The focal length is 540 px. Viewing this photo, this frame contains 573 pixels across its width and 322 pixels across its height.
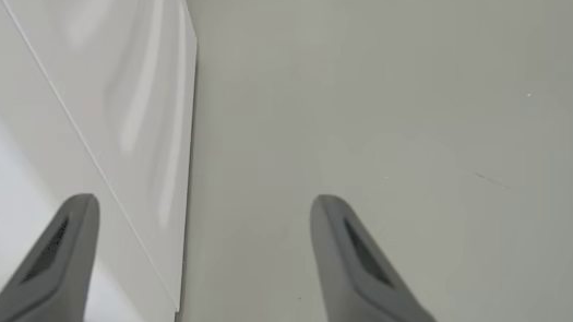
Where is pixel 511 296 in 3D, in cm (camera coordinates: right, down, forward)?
(15.9, 9.7, 42.1)

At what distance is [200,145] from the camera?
568mm

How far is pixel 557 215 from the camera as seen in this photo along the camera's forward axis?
461mm

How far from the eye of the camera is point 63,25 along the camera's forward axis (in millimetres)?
274

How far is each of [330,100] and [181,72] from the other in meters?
0.158

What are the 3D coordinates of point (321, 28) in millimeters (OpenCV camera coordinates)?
(40, -159, 668)

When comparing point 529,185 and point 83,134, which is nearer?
point 83,134

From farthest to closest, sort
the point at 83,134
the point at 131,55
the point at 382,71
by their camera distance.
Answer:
the point at 382,71, the point at 131,55, the point at 83,134

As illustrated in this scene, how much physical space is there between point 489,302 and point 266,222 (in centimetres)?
18.3

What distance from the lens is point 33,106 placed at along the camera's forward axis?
230 mm

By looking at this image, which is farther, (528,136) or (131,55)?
(528,136)

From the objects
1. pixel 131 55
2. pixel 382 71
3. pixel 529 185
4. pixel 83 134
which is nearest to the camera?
pixel 83 134

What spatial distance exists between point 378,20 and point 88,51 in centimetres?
43.1

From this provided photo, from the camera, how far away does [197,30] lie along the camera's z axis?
2.333 ft

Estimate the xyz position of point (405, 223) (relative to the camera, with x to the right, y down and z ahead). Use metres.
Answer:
(0.096, 0.051, 0.473)

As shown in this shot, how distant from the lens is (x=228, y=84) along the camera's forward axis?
0.626 meters

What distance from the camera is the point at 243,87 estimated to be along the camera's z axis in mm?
620

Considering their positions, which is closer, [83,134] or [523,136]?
[83,134]

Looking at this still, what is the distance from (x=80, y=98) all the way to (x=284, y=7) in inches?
18.64

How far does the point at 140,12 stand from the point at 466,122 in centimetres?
31.4

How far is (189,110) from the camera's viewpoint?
1.860ft

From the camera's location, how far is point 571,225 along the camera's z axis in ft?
1.487

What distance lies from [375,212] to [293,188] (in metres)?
0.078
